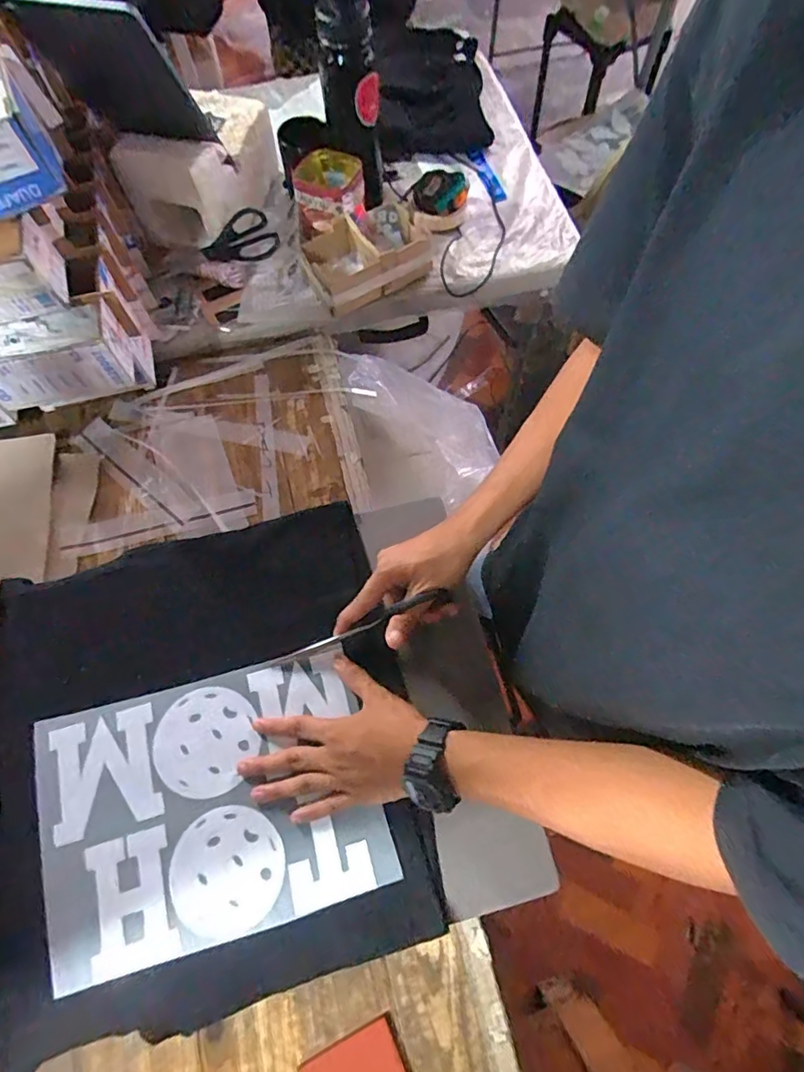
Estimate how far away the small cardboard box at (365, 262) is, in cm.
80.4
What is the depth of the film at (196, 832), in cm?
47.7
